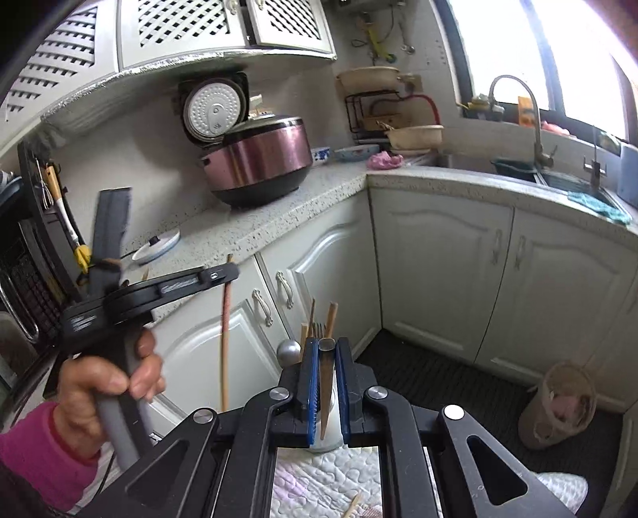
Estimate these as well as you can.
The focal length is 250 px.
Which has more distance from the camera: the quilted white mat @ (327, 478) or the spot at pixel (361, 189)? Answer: The spot at pixel (361, 189)
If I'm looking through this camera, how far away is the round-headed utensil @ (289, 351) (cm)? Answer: Approximately 34.7 cm
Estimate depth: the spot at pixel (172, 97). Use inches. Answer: Approximately 21.5 in
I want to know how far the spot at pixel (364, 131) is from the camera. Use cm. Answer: Approximately 100.7 cm
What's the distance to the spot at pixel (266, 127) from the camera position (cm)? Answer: Approximately 46.7 cm
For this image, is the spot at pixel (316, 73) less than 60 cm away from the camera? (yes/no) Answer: No
